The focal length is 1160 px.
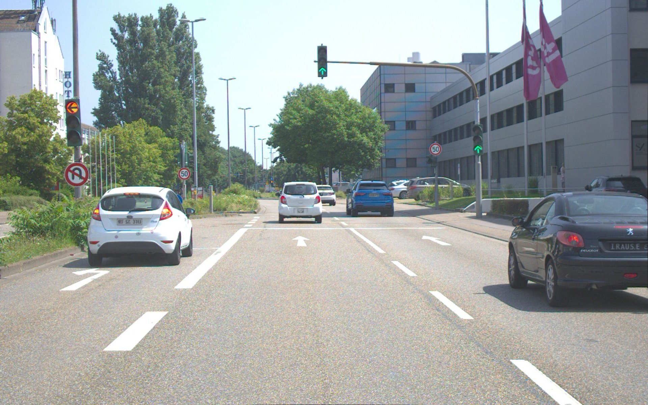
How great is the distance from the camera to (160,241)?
820 inches

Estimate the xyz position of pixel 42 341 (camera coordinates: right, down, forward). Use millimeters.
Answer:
(-2686, 1362, 11114)

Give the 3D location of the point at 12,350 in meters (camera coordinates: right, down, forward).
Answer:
(-2.81, 1.37, 10.52)

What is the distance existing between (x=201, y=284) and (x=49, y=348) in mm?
6400

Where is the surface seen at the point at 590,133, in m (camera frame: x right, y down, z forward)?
(13.50, -3.26, 58.14)

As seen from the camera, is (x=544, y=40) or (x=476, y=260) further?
(x=544, y=40)

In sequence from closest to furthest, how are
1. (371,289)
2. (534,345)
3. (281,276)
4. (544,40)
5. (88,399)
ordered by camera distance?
1. (88,399)
2. (534,345)
3. (371,289)
4. (281,276)
5. (544,40)

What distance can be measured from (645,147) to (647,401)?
4652cm

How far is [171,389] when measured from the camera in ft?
28.0

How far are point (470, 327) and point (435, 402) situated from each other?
4052 mm

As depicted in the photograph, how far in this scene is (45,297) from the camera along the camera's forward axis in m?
15.2

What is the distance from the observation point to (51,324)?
12388mm

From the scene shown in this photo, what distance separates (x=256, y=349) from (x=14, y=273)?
9285 millimetres

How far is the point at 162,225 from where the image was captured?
824 inches

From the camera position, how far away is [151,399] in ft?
26.4

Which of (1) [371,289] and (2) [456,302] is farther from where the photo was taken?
(1) [371,289]

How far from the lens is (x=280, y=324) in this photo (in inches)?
486

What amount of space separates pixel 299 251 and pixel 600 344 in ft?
47.5

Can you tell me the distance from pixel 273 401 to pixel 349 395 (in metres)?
0.59

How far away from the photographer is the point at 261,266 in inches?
794

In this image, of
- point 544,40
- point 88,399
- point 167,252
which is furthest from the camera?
point 544,40

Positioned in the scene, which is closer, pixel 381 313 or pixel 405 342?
pixel 405 342

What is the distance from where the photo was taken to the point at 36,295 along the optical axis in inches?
613
